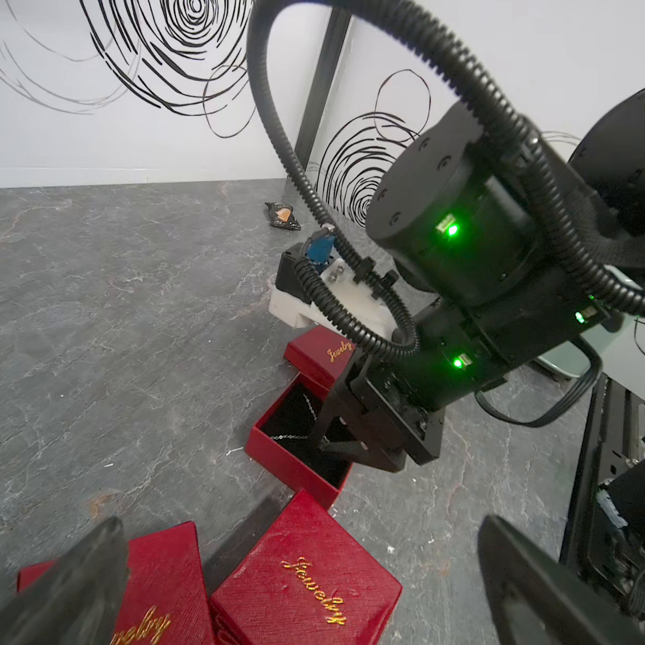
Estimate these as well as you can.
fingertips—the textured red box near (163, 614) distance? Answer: 0.138 m
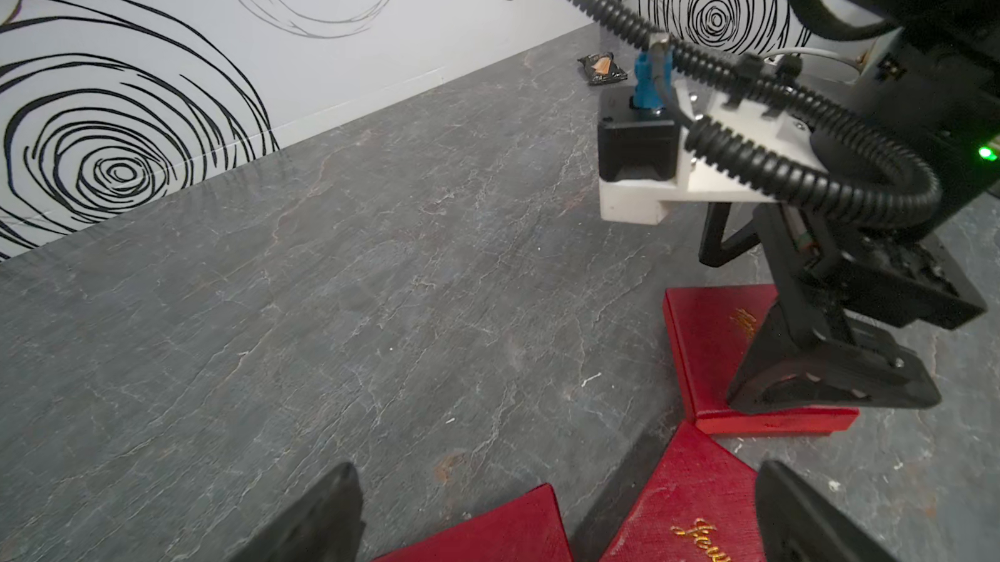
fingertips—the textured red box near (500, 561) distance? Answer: 0.117 m
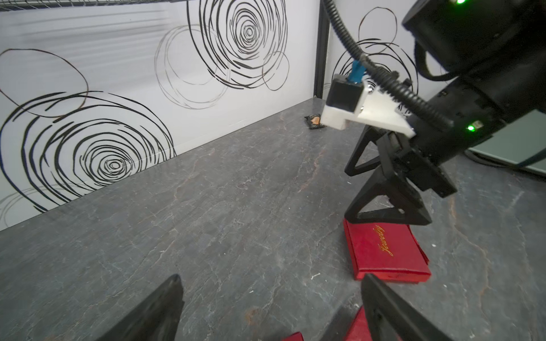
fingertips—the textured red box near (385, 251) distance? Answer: 0.223 m
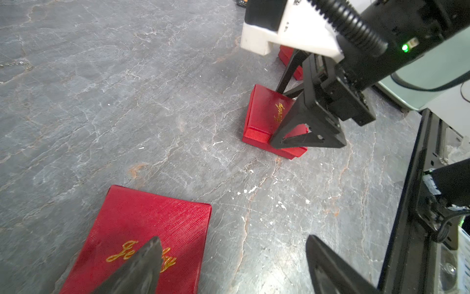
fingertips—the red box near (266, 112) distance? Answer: 0.165 m
